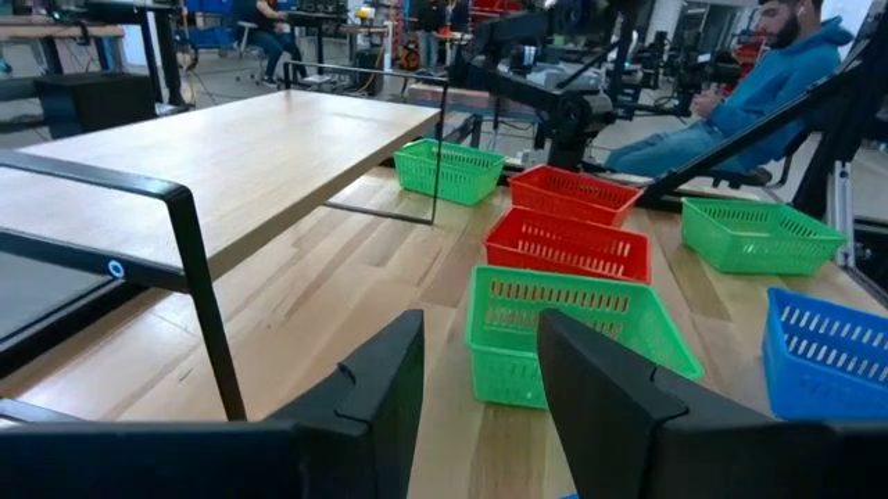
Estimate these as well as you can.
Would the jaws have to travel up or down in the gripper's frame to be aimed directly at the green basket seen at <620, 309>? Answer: It's down in the gripper's frame.
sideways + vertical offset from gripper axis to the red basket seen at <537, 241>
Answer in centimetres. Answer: Move the gripper 9.2 centimeters to the right and 10.8 centimeters down.
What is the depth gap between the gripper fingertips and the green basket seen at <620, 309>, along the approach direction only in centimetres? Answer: 24.1 centimeters ahead.
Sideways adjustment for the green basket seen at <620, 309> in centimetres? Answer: 13.5 centimeters to the right or so.
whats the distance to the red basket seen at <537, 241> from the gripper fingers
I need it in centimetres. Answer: Looks like 41.7 centimeters.
